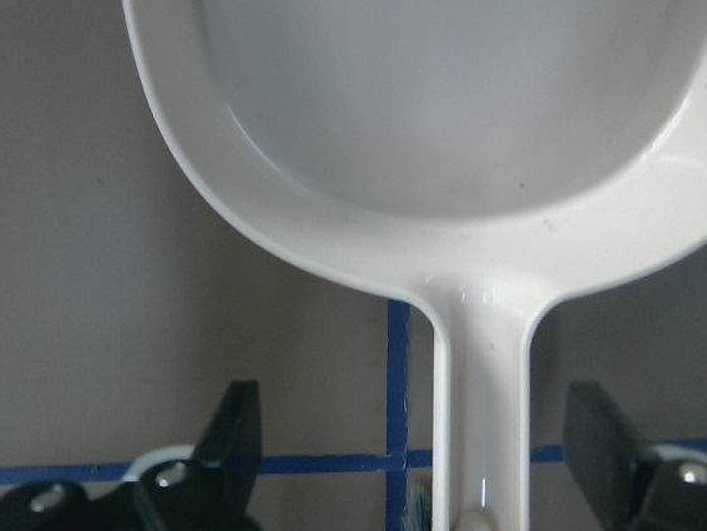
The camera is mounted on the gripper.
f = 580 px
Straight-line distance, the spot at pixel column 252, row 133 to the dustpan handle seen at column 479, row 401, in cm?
13.0 centimetres
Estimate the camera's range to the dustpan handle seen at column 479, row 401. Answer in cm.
19.2 centimetres
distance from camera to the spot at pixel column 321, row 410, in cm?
25.6 centimetres
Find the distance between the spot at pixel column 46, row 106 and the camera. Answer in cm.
22.7 centimetres
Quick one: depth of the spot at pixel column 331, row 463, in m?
0.260 metres
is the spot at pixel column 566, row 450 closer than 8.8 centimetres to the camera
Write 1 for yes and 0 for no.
0
